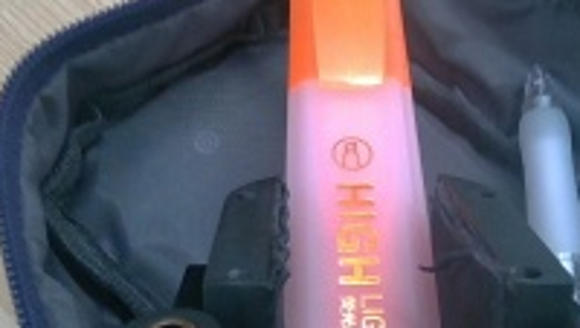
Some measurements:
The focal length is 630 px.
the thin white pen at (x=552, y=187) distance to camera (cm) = 14.2
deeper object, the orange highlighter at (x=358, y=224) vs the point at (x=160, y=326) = orange highlighter at (x=358, y=224)
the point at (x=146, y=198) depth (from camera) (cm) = 14.8
